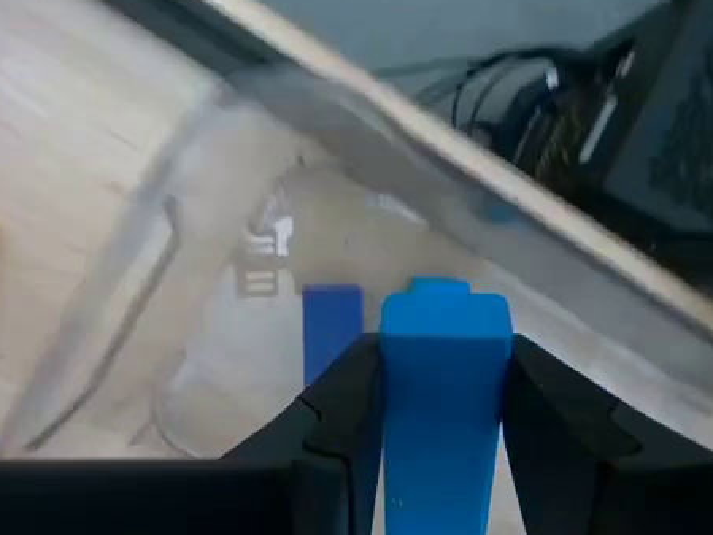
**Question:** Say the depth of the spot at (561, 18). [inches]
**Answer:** 35.5 inches, roughly.

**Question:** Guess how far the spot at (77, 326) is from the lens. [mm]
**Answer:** Maybe 228 millimetres.

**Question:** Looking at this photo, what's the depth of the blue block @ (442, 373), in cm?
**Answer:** Roughly 9.2 centimetres.

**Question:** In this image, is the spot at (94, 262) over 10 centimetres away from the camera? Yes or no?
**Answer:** yes

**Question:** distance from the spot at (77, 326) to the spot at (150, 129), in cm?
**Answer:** 8.9 centimetres or so.

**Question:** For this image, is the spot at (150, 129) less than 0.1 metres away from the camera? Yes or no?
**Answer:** no

